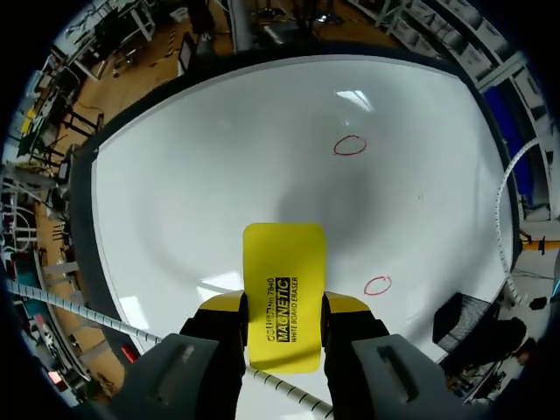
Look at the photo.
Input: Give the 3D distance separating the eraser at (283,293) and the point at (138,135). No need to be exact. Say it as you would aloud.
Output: Two hundred seventy-one millimetres
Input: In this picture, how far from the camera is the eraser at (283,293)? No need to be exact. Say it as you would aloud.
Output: Ninety millimetres
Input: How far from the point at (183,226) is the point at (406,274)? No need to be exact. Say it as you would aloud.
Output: Two hundred sixty-two millimetres
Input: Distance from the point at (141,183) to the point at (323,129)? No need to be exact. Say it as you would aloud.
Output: Two hundred twenty-nine millimetres
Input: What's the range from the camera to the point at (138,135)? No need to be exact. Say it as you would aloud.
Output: One hundred eighty-one millimetres
